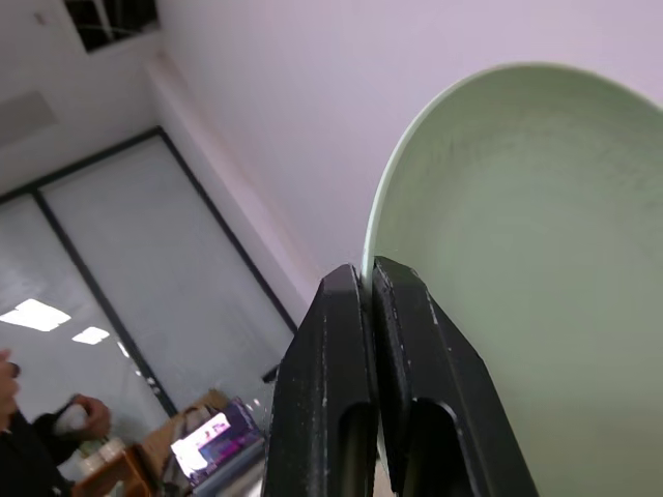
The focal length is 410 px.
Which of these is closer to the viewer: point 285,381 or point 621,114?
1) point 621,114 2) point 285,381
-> 2)
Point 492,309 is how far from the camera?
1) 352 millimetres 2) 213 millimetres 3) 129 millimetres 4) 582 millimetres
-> 3)
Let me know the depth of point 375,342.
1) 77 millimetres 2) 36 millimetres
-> 1)
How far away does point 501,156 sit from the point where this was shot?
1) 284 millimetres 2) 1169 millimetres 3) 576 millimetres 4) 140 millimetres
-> 4)
